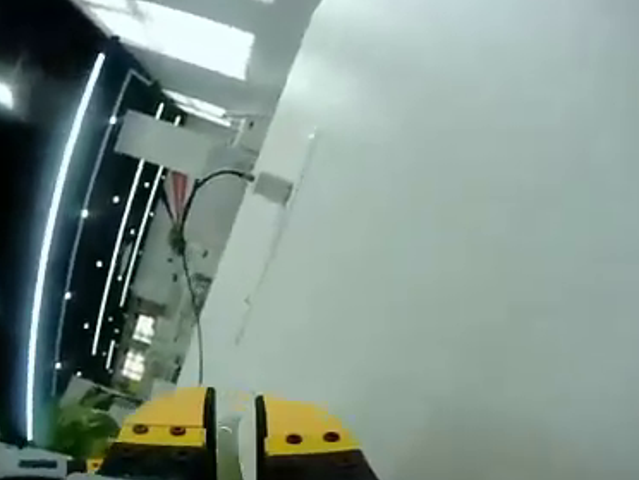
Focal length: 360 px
Q: Compute the depth of the surface at (435, 264) in camera coordinates. Measure in inches. Round it.
A: roughly 6 in
Q: Estimate the distance between the camera and the surface at (47, 26). Measure in inches. Round it.
A: roughly 85 in
Q: For this image, determine the depth of the surface at (57, 417). Measure in inches. Round it.
A: roughly 18 in
Q: camera to the surface at (548, 351) longer than camera to the surface at (234, 45)?
A: no
Q: Judge whether the surface at (385, 401) lies more than 13 in away from the camera.
A: no
Q: Estimate the distance between the camera and the surface at (139, 270). Measure in inches. Round it.
A: roughly 204 in
Q: Give the 3D distance separating the surface at (57, 417) and the surface at (385, 401). Measure in inches. Round it.
A: roughly 24 in
